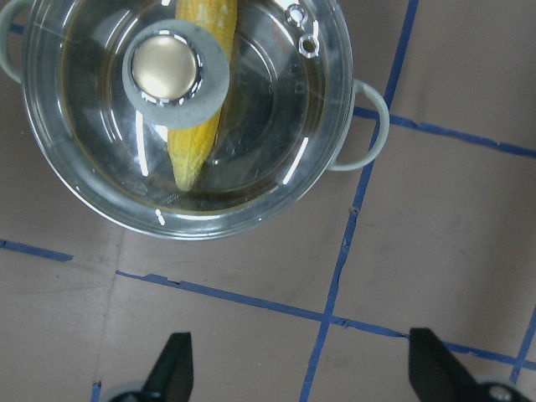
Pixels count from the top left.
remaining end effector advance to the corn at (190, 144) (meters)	0.188
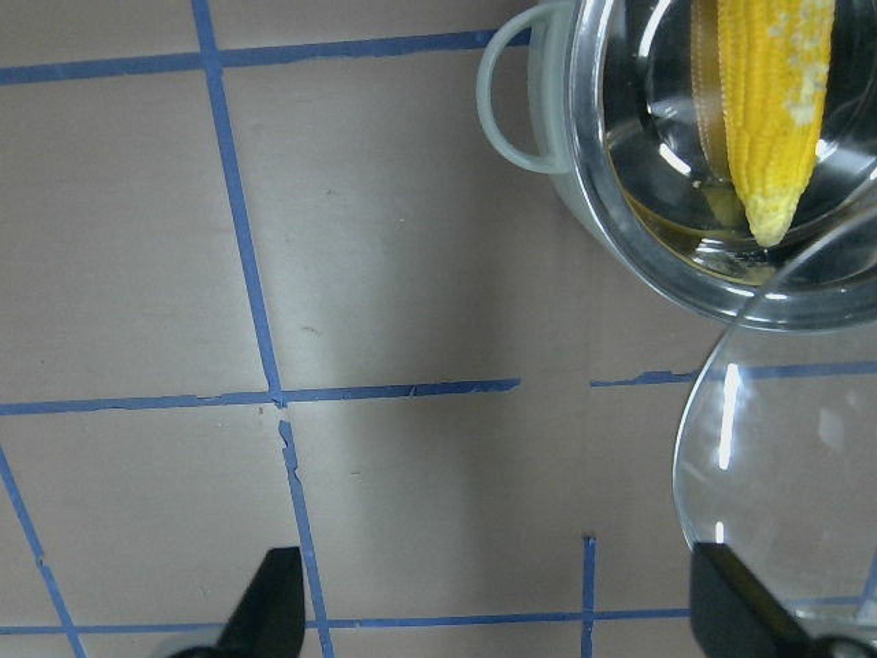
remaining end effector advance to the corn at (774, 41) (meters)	0.155
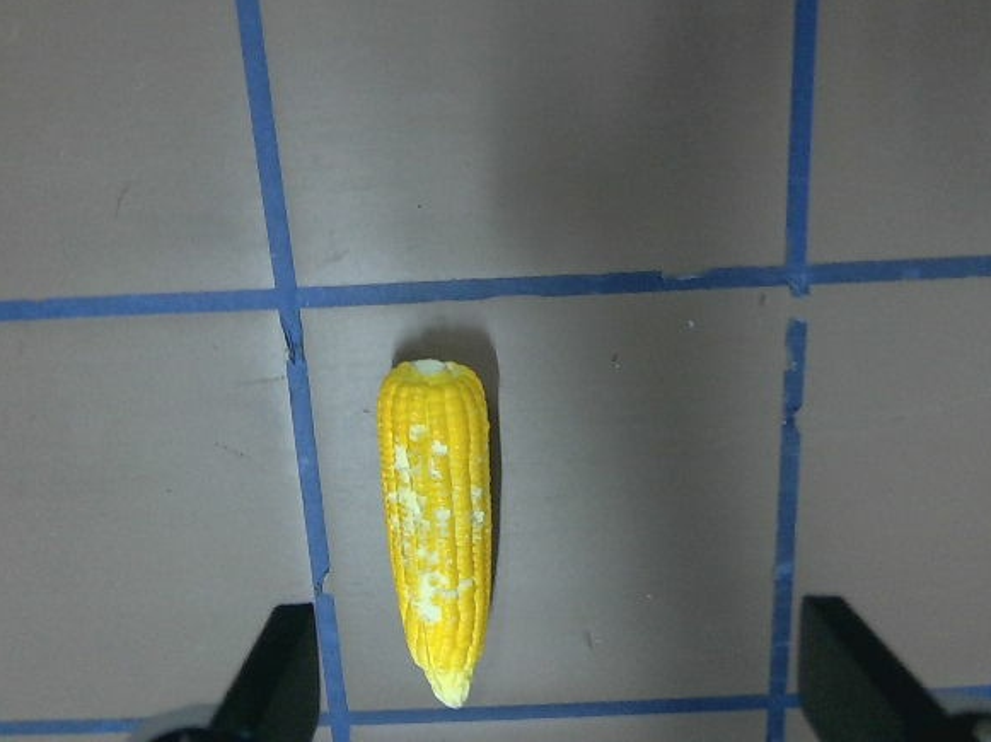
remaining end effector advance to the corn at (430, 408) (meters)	0.180
